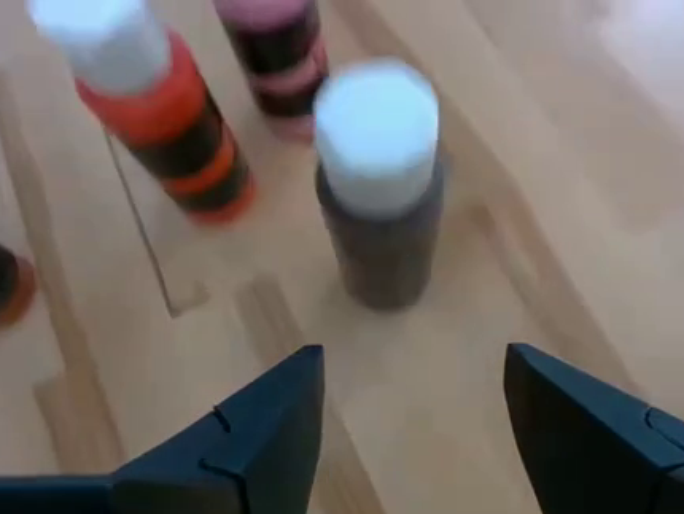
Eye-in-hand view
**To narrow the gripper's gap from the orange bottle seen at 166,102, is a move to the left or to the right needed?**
Left

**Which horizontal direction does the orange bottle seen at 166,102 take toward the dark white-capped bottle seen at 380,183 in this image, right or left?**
Right

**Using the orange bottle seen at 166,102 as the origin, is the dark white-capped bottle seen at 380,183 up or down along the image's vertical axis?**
Down

